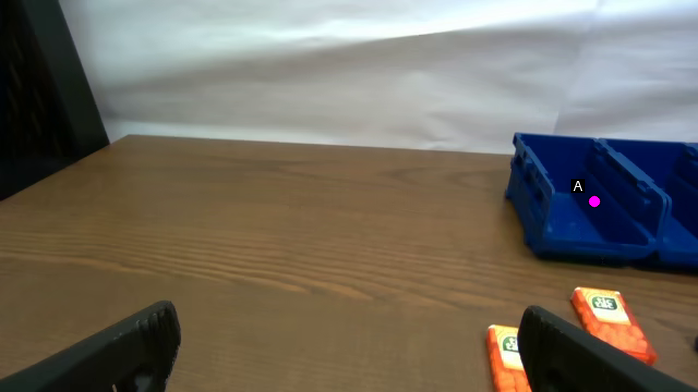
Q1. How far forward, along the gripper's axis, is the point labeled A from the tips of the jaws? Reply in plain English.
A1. 31.3 cm along the approach axis.

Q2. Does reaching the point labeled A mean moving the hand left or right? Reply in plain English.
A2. Right.

